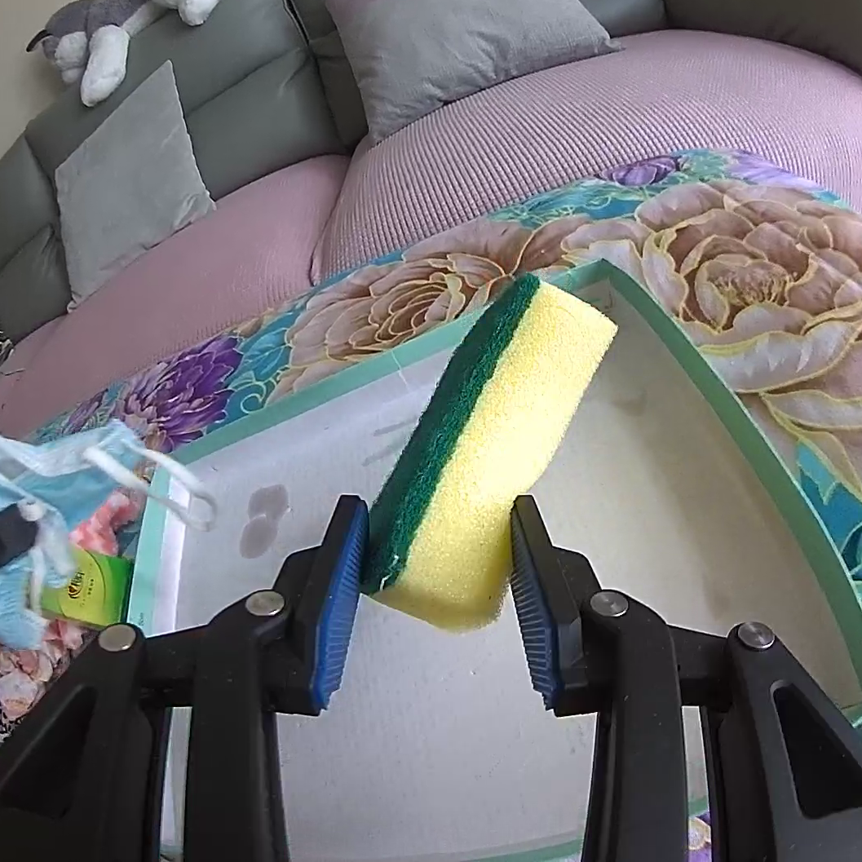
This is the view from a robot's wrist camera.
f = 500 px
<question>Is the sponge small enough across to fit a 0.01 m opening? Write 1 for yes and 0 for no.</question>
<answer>0</answer>
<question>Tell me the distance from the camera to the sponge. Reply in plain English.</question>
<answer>The scene depth at the sponge is 0.114 m.</answer>
